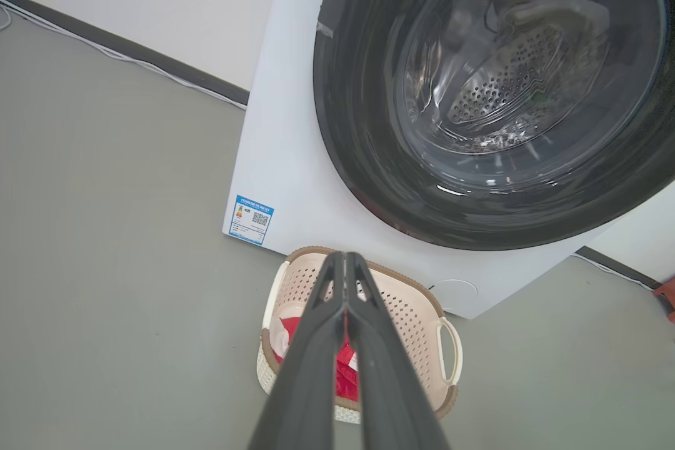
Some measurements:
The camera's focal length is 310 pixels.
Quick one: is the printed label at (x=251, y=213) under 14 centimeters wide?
Yes.
